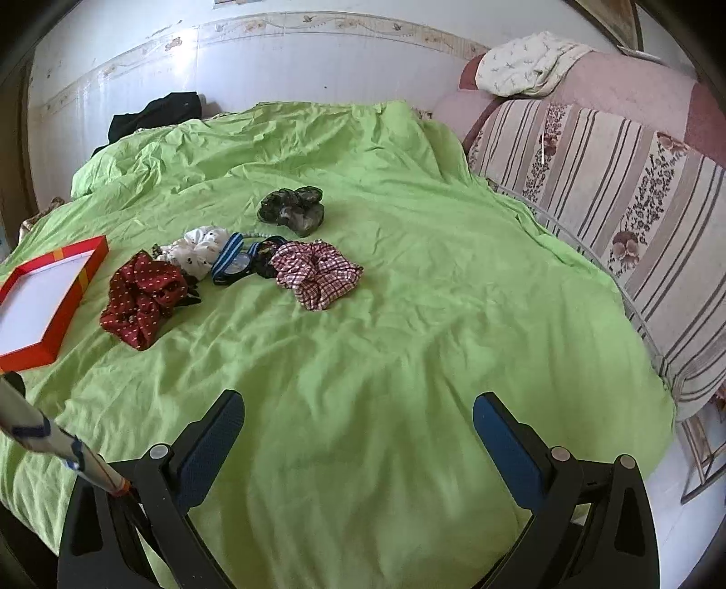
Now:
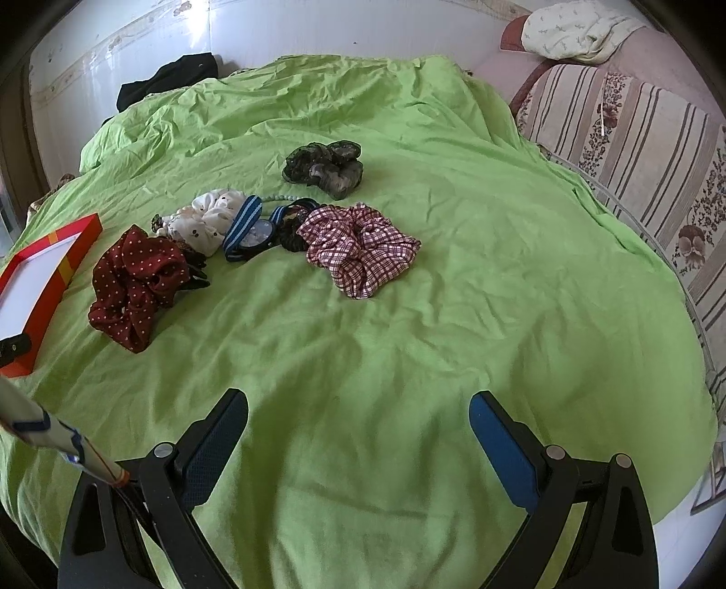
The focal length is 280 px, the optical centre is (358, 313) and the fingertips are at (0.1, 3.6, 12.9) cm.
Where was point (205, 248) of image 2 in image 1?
[197, 273]
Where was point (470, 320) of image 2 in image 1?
[400, 323]
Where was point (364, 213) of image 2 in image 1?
[321, 247]
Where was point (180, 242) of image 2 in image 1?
[178, 267]
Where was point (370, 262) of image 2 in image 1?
[323, 283]
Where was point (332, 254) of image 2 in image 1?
[295, 277]
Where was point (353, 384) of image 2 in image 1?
[308, 366]
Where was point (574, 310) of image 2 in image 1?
[498, 313]
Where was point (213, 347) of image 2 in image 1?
[206, 345]
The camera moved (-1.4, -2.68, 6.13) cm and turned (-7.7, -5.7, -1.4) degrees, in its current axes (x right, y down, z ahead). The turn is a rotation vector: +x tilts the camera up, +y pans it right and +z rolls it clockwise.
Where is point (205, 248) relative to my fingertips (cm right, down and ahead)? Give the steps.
Match in image 1: (197, 273)
Lens distortion: too large to triangulate
Depth by eye ≈ 21.4 cm
Right of the camera ≈ -13.4 cm
Down from the camera ≈ -5.7 cm
Offset = (right, down, depth) − fingertips = (-13.4, -5.7, 21.4) − (0.1, 3.6, 12.9) = (-13.5, -9.3, 8.5) cm
Is that point where the fingertips would close? no
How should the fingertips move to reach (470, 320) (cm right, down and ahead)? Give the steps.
Match in image 1: (400, 323)
Lens distortion: too large to triangulate
Depth by eye ≈ 17.9 cm
Right of the camera ≈ 7.6 cm
Down from the camera ≈ 0.5 cm
Offset = (right, down, depth) − fingertips = (7.6, 0.5, 17.9) − (0.1, 3.6, 12.9) = (7.5, -3.1, 5.0) cm
Is that point where the fingertips would close? no
